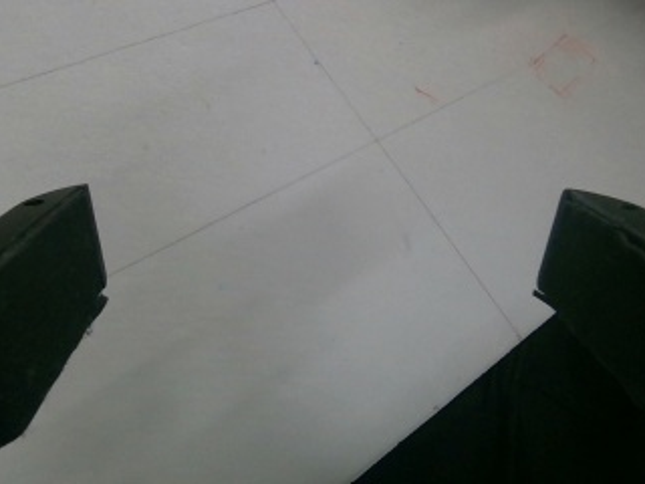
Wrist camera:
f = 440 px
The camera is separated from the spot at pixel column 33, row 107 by 16.6 cm.
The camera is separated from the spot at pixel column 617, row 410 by 18.7 cm.
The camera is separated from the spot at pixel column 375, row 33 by 22.9 cm.
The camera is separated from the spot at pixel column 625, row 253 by 7.1 cm.
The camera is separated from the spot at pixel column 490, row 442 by 16.9 cm.
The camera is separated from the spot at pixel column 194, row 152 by 17.8 cm.
